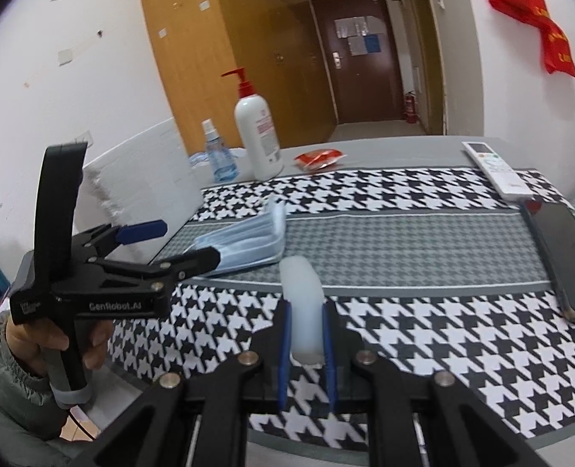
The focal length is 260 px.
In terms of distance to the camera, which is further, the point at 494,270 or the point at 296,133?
the point at 296,133

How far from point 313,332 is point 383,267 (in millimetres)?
123

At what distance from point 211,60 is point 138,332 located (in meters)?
1.55

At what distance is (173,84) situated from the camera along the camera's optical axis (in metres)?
1.40

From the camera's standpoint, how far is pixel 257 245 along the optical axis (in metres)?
0.26

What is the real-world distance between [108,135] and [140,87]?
0.41 meters

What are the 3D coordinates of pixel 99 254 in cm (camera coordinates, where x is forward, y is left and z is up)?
(17.9, 16.2, -1.6)

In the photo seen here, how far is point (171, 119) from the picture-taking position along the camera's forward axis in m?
0.35

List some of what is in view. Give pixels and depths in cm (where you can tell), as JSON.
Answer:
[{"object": "pump bottle", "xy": [260, 139], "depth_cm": 39.6}, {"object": "blue mask", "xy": [245, 240], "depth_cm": 26.0}, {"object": "houndstooth cloth", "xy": [431, 333], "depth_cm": 14.7}, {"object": "red bag", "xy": [533, 17]}, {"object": "white soft roll", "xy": [302, 304], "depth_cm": 12.5}]

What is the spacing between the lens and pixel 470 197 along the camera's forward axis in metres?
0.25

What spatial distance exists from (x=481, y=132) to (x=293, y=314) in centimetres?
138.5

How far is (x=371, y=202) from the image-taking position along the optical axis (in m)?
0.30

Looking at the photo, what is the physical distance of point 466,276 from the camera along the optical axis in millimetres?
173

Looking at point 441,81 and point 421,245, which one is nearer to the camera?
point 421,245

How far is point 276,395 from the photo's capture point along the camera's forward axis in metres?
0.06

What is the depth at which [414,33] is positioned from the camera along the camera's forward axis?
192.0 centimetres

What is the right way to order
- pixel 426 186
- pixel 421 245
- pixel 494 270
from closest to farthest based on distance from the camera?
1. pixel 494 270
2. pixel 421 245
3. pixel 426 186

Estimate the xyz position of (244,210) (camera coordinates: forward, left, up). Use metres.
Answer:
(0.368, 0.062, 0.033)
